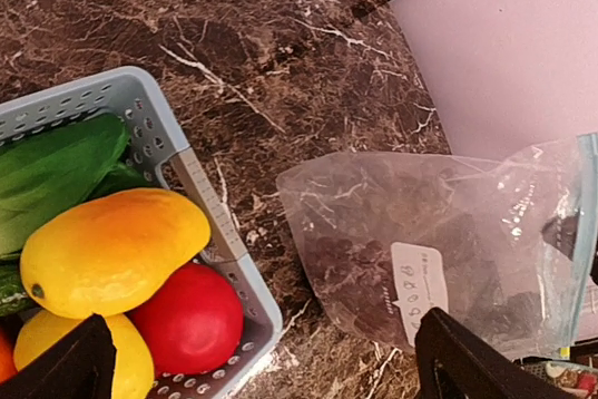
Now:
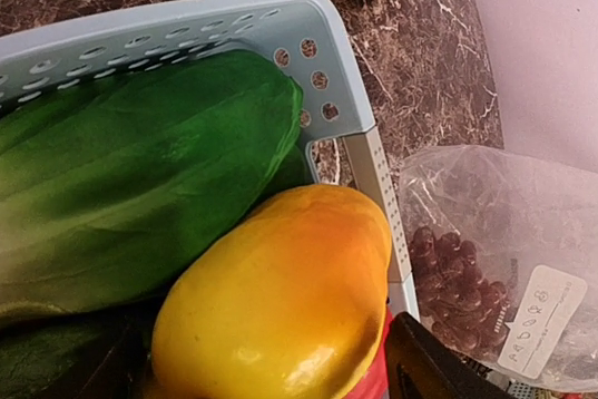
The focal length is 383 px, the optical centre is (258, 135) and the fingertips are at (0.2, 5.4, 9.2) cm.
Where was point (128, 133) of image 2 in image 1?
[20, 164]
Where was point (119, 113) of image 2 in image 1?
[16, 156]
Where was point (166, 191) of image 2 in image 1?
[36, 190]
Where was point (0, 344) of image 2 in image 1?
out of view
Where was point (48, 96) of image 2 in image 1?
out of view
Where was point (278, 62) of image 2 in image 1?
[129, 117]
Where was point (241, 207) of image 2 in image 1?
[77, 198]
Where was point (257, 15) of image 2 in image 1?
[96, 90]
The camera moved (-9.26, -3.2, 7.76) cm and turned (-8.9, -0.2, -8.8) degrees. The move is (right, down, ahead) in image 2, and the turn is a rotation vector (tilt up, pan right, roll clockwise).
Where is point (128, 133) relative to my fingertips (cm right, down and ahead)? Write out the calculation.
Match in image 1: (20, 164)
Lens distortion: too large to triangulate
Depth ≈ 10.6 cm
Right of the camera = (x − centre x) × depth ÷ focal length = (128 − 258) × 10.6 ÷ 383 = -3.6 cm
Down from the camera = (y − centre y) × depth ÷ focal length = (133 − 135) × 10.6 ÷ 383 = -0.1 cm
From the fingertips = (right, down, depth) − fingertips = (-3.6, -0.1, 10.6) − (0.2, 5.4, 9.2) = (-3.8, -5.5, 1.4) cm
If I closed now, would that point be between the fingertips? no
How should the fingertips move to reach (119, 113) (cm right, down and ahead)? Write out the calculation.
Match in image 1: (16, 156)
Lens distortion: too large to triangulate
Depth ≈ 11.0 cm
Right of the camera ≈ -4.2 cm
Down from the camera ≈ -0.7 cm
From the fingertips = (right, down, depth) − fingertips = (-4.2, -0.7, 11.0) − (0.2, 5.4, 9.2) = (-4.4, -6.1, 1.8) cm
If I closed now, would that point be between the fingertips? no
